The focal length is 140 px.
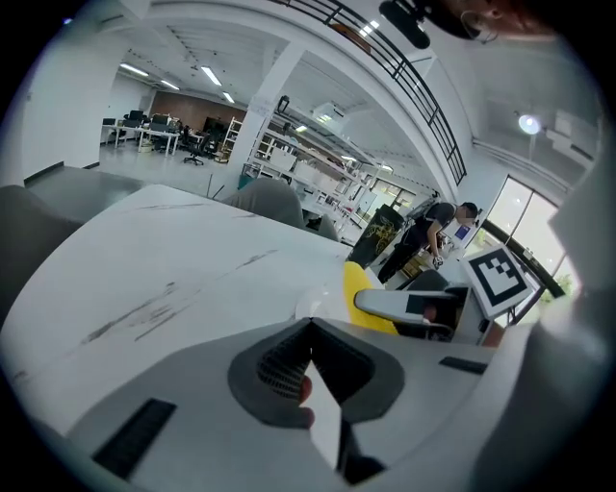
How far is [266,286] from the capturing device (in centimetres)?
21.7

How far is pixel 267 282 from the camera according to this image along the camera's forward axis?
22.6 cm

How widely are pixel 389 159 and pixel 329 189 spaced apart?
2872mm

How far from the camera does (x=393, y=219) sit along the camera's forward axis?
319 mm

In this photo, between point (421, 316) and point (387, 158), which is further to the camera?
point (387, 158)

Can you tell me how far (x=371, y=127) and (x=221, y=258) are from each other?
4033 mm

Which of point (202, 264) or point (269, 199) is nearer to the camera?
point (202, 264)

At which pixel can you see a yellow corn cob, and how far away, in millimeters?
(352,281), 201 millimeters

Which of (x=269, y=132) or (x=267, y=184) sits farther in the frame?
(x=269, y=132)

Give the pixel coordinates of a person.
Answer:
(437,228)

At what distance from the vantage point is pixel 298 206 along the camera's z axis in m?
0.721

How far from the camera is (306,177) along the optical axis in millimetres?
2125

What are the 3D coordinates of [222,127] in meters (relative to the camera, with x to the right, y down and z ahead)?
(-3.468, -4.862, 4.392)

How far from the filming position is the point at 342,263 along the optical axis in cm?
40.2

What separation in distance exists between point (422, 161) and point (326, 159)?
2158 millimetres

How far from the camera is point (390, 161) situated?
389.0 centimetres

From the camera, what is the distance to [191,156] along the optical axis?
3.711m

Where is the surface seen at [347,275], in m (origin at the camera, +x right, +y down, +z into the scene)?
(0.061, 0.044, 0.216)

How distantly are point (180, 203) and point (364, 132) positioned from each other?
439.0 cm
